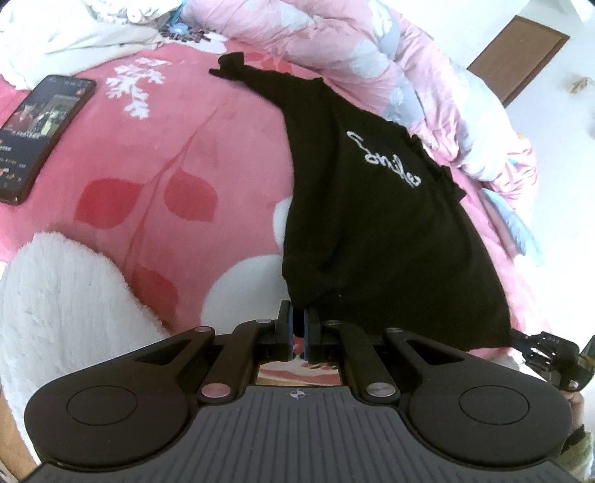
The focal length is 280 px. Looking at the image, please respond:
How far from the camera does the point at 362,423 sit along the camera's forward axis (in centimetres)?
5.0

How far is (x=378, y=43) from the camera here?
1.765ft

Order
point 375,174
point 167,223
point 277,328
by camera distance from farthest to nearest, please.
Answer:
point 375,174 > point 167,223 > point 277,328

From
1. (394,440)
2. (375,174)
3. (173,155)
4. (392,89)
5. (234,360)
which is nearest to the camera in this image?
(394,440)

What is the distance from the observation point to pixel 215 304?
0.191m

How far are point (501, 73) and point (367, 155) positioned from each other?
2.297 m

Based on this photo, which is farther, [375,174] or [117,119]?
[375,174]

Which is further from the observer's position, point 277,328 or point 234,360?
point 277,328

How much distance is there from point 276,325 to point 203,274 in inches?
3.92

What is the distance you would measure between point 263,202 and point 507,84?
2407mm

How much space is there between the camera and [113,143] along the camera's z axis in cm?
18.0

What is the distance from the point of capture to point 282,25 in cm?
42.9

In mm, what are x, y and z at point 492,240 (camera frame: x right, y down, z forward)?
(493, -12, 589)

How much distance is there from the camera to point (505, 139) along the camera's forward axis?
629 mm

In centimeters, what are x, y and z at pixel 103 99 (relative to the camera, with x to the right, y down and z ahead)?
(-19.2, -14.3, 19.5)

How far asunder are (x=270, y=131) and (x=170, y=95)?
12.4cm

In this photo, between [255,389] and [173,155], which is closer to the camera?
[255,389]

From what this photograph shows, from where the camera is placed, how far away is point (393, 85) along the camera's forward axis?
1.778ft

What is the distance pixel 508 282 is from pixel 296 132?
0.545 m

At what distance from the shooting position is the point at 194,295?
7.29 inches

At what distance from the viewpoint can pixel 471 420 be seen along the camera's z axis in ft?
0.148

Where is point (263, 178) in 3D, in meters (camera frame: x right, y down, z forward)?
(-0.033, -0.061, 0.250)

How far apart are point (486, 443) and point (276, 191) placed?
9.41 inches
